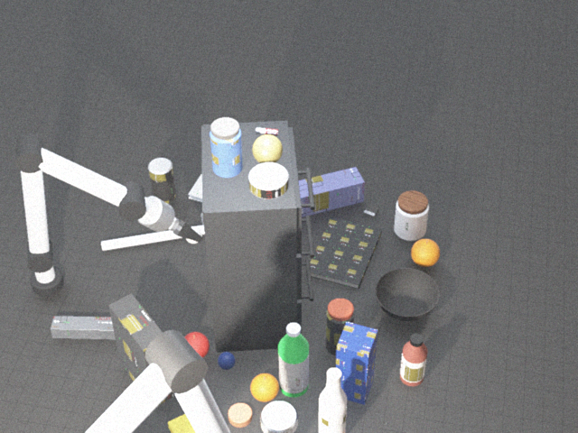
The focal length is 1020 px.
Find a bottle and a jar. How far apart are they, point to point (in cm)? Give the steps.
Bottle: at (332, 405), depth ≈ 219.6 cm
Jar: at (226, 147), depth ≈ 215.7 cm
Difference across the image ≈ 59.6 cm
Depth difference = 219.6 - 215.7 = 3.9 cm
Distance = sqrt(difference across the image^2 + depth difference^2) = sqrt(59.6^2 + 3.9^2) = 59.7 cm
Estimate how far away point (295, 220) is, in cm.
218.4
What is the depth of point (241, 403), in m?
2.358
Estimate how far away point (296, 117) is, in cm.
311.5
